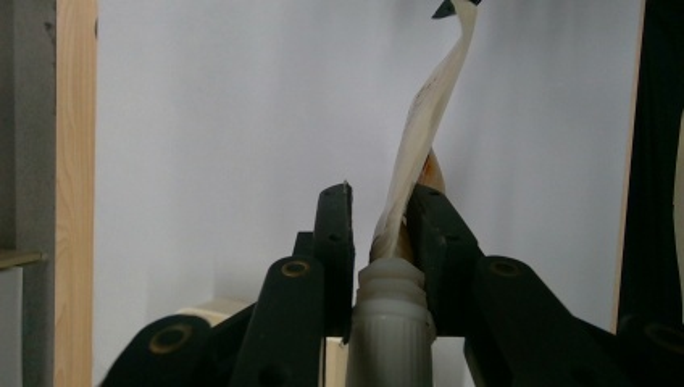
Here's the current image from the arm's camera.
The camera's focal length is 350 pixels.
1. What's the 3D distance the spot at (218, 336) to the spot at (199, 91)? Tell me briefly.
Roughly 32.6 cm.
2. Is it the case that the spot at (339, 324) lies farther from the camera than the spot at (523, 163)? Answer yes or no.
No
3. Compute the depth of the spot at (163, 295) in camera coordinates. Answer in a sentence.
The spot at (163, 295) sits about 36.5 cm away.
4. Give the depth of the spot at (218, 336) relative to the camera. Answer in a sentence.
It's about 6.3 cm away.
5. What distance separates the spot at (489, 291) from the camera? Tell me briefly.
Depth: 6.6 cm.
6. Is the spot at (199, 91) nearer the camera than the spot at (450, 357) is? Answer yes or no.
No
